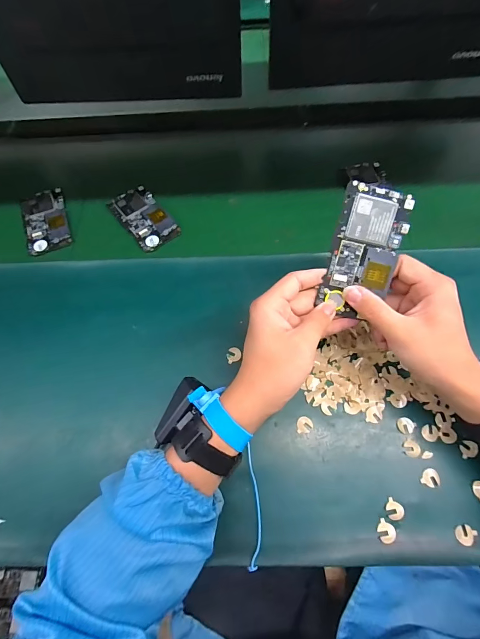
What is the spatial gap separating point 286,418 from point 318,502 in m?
0.089

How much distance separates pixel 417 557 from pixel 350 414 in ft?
0.464

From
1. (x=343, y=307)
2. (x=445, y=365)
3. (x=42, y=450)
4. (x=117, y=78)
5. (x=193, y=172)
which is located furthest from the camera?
(x=193, y=172)

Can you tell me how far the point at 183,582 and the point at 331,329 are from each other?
0.905 ft

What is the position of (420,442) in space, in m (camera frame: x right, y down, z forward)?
(0.197, 0.134, 0.352)

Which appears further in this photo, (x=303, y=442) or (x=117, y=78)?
(x=117, y=78)

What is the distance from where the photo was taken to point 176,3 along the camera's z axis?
20.48 inches

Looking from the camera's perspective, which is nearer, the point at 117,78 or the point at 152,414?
the point at 152,414

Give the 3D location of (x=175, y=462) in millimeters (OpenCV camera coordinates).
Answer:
(-57, 127, 286)

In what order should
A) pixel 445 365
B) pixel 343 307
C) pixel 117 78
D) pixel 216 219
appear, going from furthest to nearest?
pixel 117 78 > pixel 216 219 > pixel 343 307 > pixel 445 365

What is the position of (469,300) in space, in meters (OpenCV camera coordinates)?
(0.306, -0.026, 0.429)

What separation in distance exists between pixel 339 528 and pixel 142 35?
77.9 cm

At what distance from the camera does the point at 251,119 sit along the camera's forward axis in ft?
2.218

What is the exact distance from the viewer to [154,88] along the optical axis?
1.995 ft

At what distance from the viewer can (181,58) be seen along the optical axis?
577 mm

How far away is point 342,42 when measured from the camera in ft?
1.702

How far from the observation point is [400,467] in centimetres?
34.3

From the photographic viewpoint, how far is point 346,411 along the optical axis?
14.45 inches

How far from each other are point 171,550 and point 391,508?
0.218 meters

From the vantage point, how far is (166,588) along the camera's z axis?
28.0 cm

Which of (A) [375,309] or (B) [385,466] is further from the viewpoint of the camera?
(B) [385,466]

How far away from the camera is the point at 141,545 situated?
27.0cm

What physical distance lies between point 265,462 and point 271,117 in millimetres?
664
